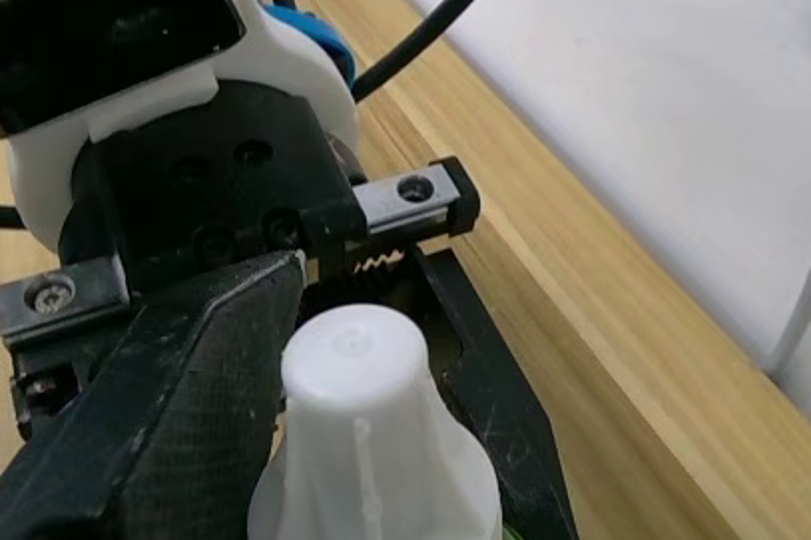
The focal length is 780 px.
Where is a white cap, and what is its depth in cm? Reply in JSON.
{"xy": [375, 513], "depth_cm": 7.3}
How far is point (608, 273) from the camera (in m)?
0.356
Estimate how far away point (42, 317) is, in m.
0.118
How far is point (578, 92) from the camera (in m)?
0.395
